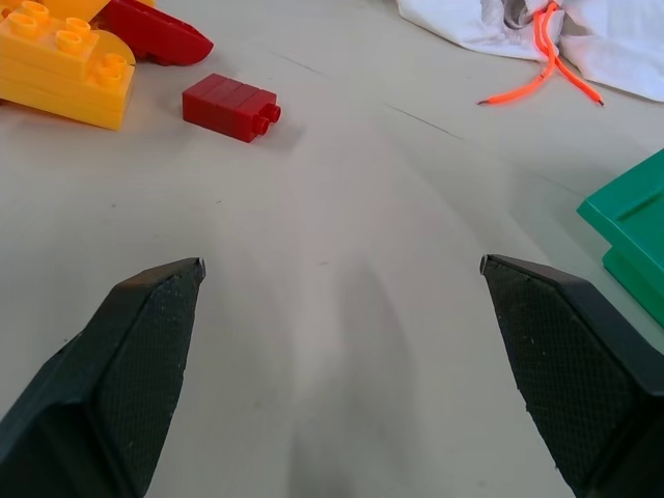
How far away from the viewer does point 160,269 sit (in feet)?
0.292

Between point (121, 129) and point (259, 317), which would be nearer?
point (259, 317)

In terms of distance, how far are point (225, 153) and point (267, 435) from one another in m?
0.137

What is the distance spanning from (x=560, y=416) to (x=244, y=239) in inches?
4.91

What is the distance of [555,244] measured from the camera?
0.694 ft

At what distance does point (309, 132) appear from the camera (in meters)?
0.234

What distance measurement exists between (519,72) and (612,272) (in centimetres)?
26.6

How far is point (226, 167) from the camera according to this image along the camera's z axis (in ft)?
0.643

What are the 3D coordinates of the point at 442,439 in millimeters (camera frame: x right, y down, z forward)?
(35, 58, 124)

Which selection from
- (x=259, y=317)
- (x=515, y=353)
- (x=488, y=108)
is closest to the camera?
(x=515, y=353)

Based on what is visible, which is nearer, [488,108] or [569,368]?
[569,368]

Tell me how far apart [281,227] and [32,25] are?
12.1 centimetres

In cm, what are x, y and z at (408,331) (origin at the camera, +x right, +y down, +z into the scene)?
(3.0, 3.1, 15.3)

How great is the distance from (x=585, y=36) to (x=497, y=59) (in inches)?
4.64

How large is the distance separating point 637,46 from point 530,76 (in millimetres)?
141

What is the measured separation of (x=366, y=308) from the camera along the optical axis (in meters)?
0.158

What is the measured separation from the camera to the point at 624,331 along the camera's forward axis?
0.064 meters

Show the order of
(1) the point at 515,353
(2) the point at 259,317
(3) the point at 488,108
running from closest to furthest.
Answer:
1. (1) the point at 515,353
2. (2) the point at 259,317
3. (3) the point at 488,108

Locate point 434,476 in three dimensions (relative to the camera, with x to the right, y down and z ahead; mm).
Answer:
(31, 65, 116)

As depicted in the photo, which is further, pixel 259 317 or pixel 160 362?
pixel 259 317

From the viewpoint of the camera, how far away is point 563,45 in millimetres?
451

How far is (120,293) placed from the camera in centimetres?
7.2

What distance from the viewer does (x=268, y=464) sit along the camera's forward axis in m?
0.112
